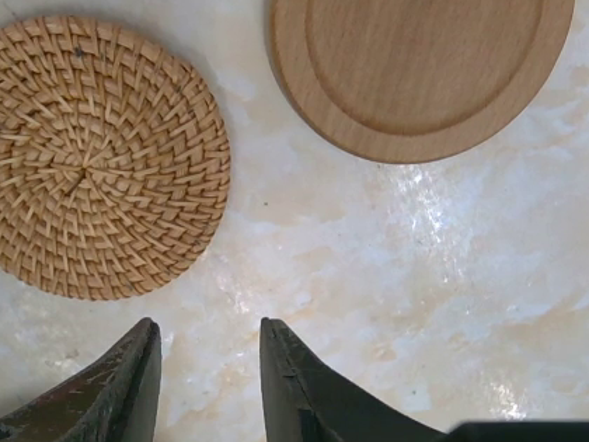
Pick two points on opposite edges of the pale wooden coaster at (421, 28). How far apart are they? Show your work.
True size ~ 8.9 cm
Edges: (269, 39), (565, 39)
Size in the image = 565 - 269 = 296 px
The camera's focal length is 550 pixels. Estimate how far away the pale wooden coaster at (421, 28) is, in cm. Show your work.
Distance = focal length * true size / size in the image = 550 * 8.9 / 296 = 16.5 cm
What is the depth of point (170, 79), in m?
0.173
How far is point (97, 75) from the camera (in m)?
0.173
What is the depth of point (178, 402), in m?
0.228
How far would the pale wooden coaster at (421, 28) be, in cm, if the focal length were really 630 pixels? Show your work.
Distance = focal length * true size / size in the image = 630 * 8.9 / 296 = 18.9 cm
